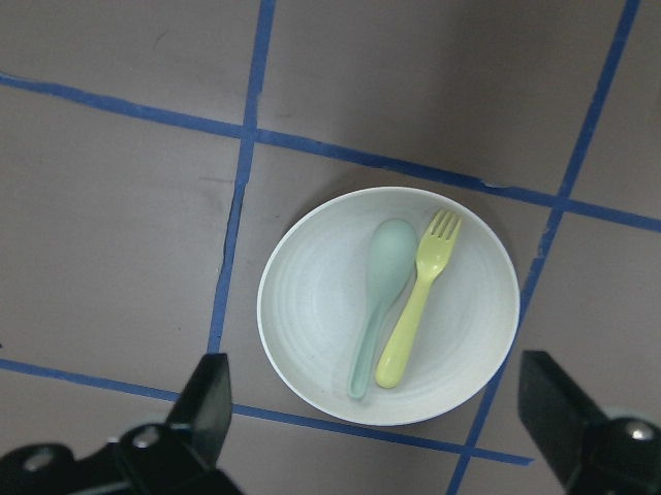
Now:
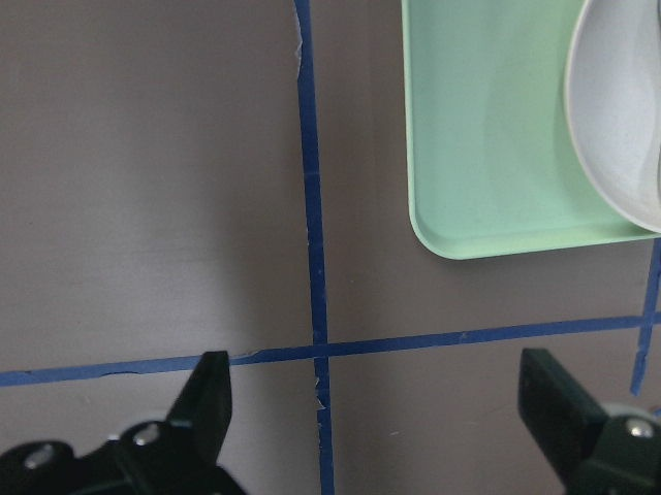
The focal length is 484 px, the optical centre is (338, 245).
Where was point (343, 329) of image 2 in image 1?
[588, 189]
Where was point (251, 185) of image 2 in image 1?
[573, 30]
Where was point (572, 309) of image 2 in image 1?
out of view
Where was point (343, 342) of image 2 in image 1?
[583, 201]
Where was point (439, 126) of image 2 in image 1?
out of view
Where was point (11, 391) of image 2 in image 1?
[298, 155]
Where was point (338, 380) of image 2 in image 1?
[564, 235]
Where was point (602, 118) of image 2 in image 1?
out of view
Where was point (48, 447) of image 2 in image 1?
on the gripper
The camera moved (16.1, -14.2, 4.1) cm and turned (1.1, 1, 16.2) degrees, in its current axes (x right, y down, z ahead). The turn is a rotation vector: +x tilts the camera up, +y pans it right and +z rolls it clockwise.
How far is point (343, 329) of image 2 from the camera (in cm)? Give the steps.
Match in image 1: (588, 189)
Lens distortion: small
Without the rotation = (588, 189) rotated by (-1.1, -1, -16.2) degrees = (553, 133)
Parallax in x = 553 - 343 = 210 px
Pixels from centre = 553 - 338 = 215 px
Depth = (focal length * move right - pixels from centre * move ahead) / parallax = (484 * 16.1 - 215 * 4.1) / 210 = (7792.4 - 881.5) / 210 = 6910.9 / 210 = 32.9 cm
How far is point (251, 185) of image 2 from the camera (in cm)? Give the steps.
Match in image 1: (573, 30)
Lens distortion: small
Without the rotation = (573, 30) rotated by (-1.1, -1, -16.2) degrees = (494, -12)
Parallax in x = 494 - 251 = 243 px
Pixels from centre = 494 - 338 = 156 px
Depth = (focal length * move right - pixels from centre * move ahead) / parallax = (484 * 16.1 - 156 * 4.1) / 243 = (7792.4 - 639.6) / 243 = 7152.8 / 243 = 29.4 cm
